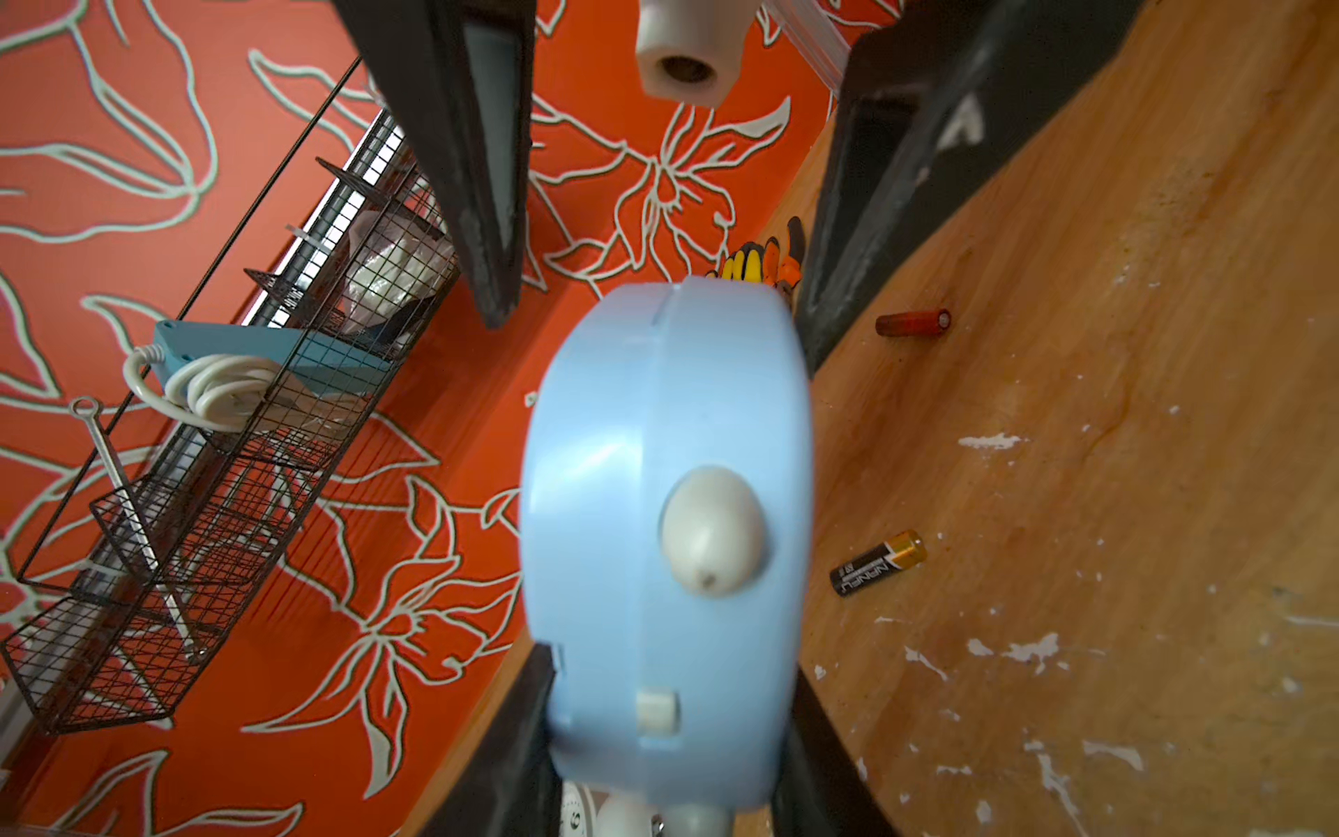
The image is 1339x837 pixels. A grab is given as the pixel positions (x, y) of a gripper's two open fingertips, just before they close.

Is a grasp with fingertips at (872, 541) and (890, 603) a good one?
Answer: Yes

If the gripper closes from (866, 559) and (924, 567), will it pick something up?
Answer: No

